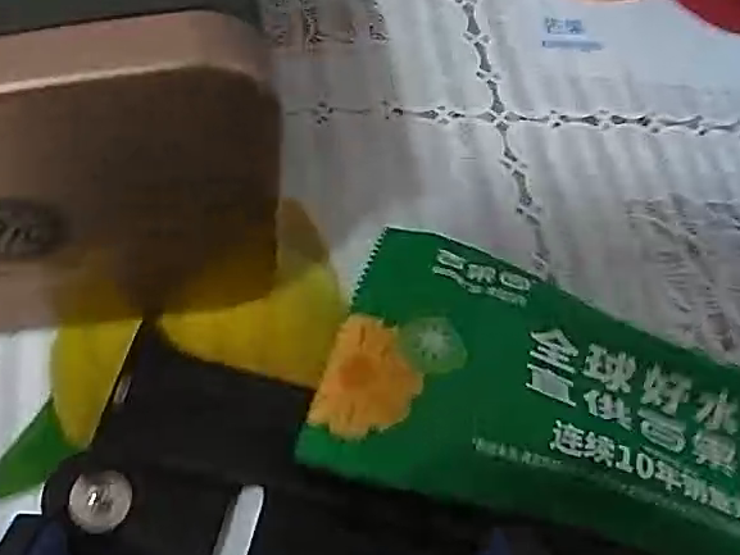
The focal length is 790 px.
Numbering them 1 and 2 from the left in this photo, which gets number 1, the silver screw at [96, 505] or the yellow flower at [367, 390]?
A. the silver screw
B. the yellow flower
A.
Seen from the camera, does reaching the yellow flower at [367, 390] from its right put the hand between the silver screw at [96, 505] and the yellow flower at [367, 390]?
A. no
B. yes
A.
Sweeping upward from the bottom border of the picture, would the silver screw at [96, 505] be reached before the yellow flower at [367, 390]?
A. no
B. yes
B.
Zoomed in at the top of this image and scrolling down, which of the silver screw at [96, 505] or the yellow flower at [367, 390] comes into view first?
A. the silver screw
B. the yellow flower
B.
